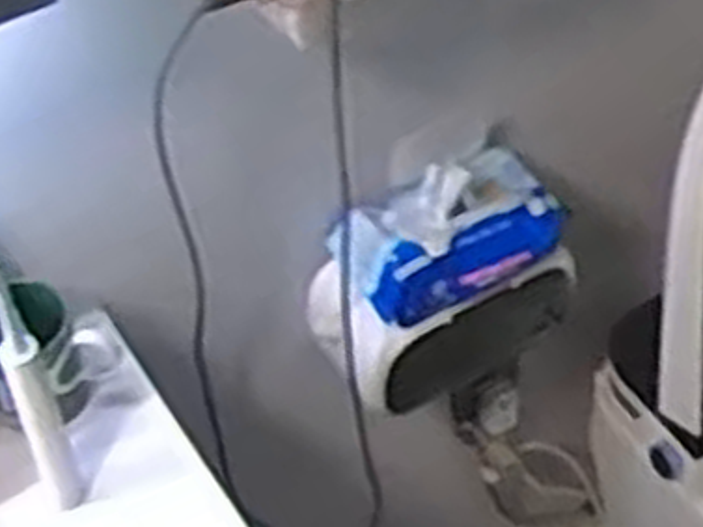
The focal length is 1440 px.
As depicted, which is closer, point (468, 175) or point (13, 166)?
point (13, 166)

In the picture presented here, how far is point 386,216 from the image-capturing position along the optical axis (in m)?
1.198

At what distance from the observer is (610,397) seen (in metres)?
1.512

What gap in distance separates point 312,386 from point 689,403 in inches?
15.39

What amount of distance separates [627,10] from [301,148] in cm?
35.2

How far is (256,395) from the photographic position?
1238 millimetres

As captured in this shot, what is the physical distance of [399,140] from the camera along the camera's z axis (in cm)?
116.9

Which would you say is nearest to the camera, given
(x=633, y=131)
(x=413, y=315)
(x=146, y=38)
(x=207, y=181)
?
(x=146, y=38)

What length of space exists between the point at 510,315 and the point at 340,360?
0.521 feet

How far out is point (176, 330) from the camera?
3.861 feet

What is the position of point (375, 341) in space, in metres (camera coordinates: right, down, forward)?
(0.020, 0.065, 1.198)

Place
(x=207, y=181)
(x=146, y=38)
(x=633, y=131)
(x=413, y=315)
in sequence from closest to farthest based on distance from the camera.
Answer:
(x=146, y=38) < (x=207, y=181) < (x=413, y=315) < (x=633, y=131)

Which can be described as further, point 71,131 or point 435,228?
point 435,228

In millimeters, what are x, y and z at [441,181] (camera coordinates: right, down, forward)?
(74, -68, 1185)

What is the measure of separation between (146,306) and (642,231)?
574mm

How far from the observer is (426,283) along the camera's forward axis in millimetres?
1177

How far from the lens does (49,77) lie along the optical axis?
0.971 meters

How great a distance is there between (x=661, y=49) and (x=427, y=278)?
1.006ft

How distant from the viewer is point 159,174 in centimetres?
104.7

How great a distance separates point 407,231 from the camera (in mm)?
1191

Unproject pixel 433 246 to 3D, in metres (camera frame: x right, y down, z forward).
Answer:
(0.067, -0.014, 1.179)

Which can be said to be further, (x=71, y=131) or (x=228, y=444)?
(x=228, y=444)

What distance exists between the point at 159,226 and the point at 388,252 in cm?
19.6
